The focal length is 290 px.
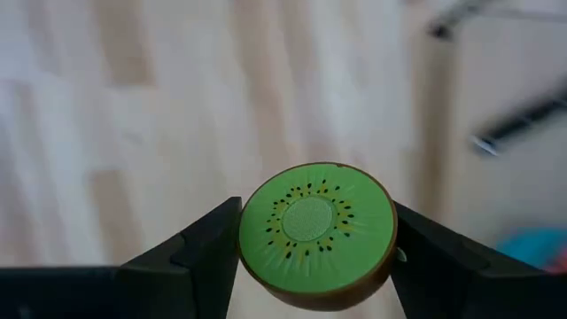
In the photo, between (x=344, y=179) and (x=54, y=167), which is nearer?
(x=344, y=179)

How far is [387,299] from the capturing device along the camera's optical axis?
0.317 metres

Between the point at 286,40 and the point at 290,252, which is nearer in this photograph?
the point at 290,252

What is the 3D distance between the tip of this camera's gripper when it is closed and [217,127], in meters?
0.210

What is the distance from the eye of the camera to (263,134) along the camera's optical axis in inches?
11.81

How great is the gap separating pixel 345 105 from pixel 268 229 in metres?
0.241

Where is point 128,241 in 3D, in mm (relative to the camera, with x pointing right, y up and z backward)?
(-160, -83, -293)

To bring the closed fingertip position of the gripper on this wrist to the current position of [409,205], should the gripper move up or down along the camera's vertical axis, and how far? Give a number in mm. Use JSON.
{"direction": "down", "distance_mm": 30}

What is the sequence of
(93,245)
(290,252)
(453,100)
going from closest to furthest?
(290,252) → (453,100) → (93,245)

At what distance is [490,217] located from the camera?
0.273 metres

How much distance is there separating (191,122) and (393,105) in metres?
0.214

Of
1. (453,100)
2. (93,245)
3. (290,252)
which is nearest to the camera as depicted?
(290,252)

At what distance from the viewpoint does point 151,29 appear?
0.288m

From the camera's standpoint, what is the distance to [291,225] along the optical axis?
87mm

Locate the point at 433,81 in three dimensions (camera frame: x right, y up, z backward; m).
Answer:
(0.163, 0.087, -0.312)

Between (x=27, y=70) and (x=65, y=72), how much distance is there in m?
0.034

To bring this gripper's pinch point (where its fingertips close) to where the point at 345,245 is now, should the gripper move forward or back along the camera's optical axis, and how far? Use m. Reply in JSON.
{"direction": "back", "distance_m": 0.030}

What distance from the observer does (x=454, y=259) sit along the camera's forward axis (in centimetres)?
6.3

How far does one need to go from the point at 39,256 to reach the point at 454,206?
41.0 cm

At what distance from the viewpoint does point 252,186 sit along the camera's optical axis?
0.987ft

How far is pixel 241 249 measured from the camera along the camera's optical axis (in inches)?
3.41

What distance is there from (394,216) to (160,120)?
0.878 feet

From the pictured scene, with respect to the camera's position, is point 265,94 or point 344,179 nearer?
point 344,179

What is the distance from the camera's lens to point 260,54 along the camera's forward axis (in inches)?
11.69

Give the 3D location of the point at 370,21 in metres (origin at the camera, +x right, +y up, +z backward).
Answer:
(0.092, 0.148, -0.305)

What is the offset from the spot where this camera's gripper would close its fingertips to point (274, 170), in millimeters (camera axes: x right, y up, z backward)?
(-21, 8, -193)

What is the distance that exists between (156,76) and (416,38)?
0.277 metres
